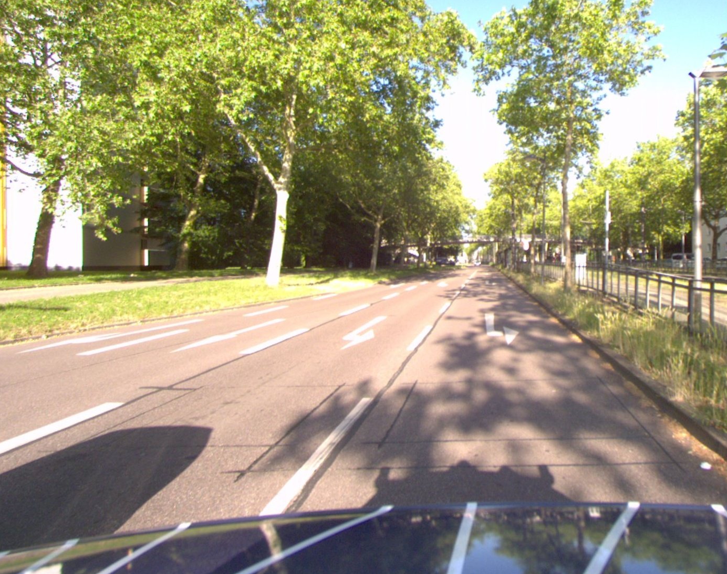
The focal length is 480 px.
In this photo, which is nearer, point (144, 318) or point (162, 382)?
point (162, 382)

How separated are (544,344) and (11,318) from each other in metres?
12.9

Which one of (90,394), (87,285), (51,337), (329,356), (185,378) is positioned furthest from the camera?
(87,285)

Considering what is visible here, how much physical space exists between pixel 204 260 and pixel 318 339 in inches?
1173

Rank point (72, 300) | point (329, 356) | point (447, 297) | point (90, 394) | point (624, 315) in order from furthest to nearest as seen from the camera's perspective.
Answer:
point (447, 297), point (72, 300), point (624, 315), point (329, 356), point (90, 394)

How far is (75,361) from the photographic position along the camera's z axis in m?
10.3

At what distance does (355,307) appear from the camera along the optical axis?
18123 mm

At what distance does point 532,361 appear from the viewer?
7.39 m

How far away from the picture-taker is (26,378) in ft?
29.9

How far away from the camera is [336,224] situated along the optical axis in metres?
56.7

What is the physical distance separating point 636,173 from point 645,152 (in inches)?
80.3

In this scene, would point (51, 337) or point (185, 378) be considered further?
point (51, 337)

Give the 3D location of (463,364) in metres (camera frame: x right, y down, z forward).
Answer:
(1.64, 1.25, 7.54)

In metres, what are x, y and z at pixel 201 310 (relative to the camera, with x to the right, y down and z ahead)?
(-4.98, 0.73, 17.32)

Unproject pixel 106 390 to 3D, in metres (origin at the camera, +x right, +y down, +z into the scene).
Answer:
(-3.47, 1.44, 7.90)

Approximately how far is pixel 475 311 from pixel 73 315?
11.0m

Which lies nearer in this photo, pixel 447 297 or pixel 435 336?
pixel 435 336

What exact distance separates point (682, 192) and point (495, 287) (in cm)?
2503

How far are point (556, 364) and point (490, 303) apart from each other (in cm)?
1026

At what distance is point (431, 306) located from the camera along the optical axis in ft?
56.3

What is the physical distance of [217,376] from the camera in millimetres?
8272

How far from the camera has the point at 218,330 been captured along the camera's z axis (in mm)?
13555

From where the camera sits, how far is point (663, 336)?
24.1 ft
